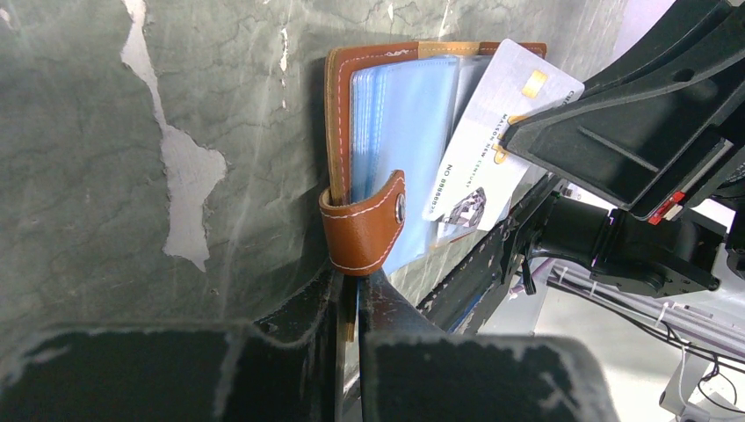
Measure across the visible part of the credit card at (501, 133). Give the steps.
Actual size ≈ 8.5 cm
Edges: (448, 223), (545, 61)
Size in the image = √((545 − 448)² + (223 − 61)²) = 189 px
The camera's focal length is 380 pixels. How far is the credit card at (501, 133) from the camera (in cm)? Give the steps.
Depth = focal length × actual size ÷ size in the image = 380 × 8.5 ÷ 189 = 17.1 cm
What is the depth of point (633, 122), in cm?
18.1
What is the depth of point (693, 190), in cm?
18.5
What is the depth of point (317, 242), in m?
0.139
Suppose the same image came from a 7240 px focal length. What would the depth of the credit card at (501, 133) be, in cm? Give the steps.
Depth = focal length × actual size ÷ size in the image = 7240 × 8.5 ÷ 189 = 325.6 cm
